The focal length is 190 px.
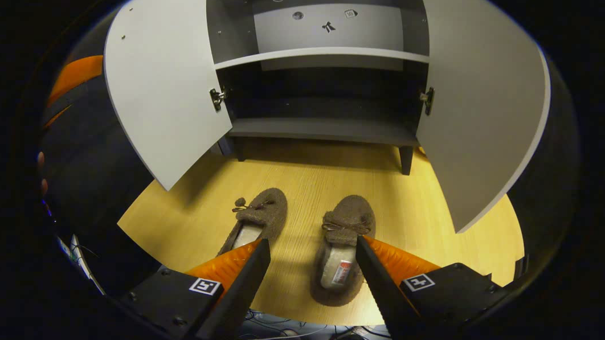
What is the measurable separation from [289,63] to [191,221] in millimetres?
657

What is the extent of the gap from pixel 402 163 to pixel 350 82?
0.388m

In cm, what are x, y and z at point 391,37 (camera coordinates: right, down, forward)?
(27.7, -46.9, 37.1)

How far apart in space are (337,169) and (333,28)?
508 millimetres

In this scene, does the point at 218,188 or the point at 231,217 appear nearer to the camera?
the point at 231,217

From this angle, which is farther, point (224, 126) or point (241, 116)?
point (241, 116)

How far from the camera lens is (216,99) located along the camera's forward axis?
0.361m

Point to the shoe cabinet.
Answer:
(321,55)

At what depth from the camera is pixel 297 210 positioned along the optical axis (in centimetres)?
37.4

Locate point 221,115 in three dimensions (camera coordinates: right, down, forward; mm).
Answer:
(-198, -146, 393)

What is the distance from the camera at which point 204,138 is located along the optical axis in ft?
1.161

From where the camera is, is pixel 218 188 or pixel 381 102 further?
pixel 381 102

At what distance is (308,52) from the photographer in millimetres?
261

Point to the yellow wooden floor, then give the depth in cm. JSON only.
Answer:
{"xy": [307, 180], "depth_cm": 43.9}

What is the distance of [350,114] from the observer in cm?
45.7

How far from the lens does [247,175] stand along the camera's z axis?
1.553ft

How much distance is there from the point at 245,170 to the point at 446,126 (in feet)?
1.574

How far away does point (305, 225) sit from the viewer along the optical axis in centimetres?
34.3

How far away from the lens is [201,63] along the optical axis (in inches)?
11.18
